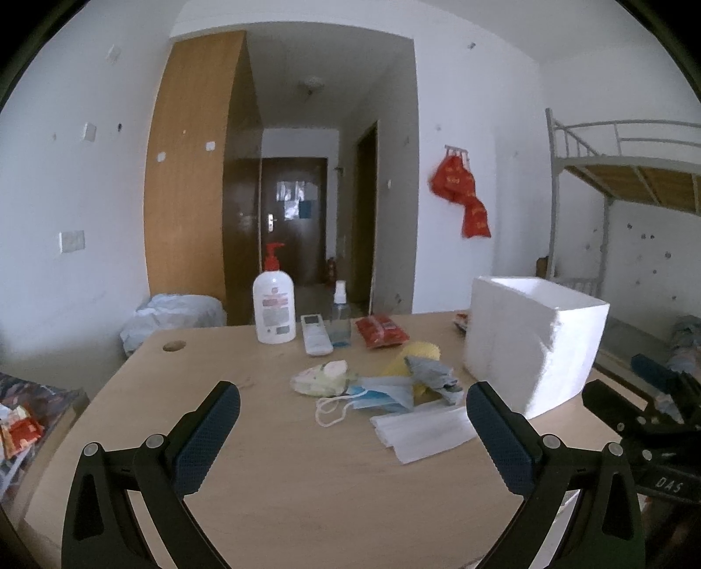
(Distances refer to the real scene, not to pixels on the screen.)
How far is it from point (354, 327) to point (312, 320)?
98 millimetres

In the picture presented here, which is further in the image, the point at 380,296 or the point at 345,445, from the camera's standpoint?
the point at 380,296

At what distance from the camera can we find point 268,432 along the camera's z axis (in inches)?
11.36

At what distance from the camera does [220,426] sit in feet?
0.28

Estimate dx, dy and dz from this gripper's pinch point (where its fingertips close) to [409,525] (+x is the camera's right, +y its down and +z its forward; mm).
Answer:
(50, 158, 41)

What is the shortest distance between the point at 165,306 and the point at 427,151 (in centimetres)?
197.0

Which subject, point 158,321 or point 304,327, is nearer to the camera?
point 304,327

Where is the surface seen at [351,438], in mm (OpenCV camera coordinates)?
(-1, 156, 288)

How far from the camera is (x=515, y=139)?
1679 millimetres

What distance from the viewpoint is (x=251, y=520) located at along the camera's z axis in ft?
0.55

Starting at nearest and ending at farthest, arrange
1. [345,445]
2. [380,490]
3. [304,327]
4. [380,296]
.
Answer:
1. [380,490]
2. [345,445]
3. [304,327]
4. [380,296]

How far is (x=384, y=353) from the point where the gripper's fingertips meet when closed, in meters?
0.38

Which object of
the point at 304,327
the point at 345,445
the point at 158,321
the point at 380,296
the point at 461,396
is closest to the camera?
the point at 345,445

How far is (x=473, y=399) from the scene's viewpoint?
0.10 metres

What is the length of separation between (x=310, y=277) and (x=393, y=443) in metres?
4.07

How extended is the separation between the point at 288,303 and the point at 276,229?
370.6 cm

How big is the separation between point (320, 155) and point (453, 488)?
14.263 feet

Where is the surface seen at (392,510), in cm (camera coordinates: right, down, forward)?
(3.7, 18.7, 19.0)

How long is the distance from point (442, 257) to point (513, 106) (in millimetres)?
1648

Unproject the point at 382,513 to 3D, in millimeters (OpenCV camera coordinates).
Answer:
(27, 187, 187)

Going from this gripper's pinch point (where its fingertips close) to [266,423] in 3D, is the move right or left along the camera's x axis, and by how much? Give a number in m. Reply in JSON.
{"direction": "left", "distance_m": 0.108}

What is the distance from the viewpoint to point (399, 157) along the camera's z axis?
1845 mm

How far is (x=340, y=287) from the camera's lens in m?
0.50

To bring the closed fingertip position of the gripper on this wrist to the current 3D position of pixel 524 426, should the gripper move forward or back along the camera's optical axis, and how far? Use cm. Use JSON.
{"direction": "back", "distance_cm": 6.1}

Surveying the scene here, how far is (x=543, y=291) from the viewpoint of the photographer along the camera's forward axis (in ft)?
1.33

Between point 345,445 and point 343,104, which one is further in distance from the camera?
point 343,104

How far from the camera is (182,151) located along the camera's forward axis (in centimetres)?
127.1
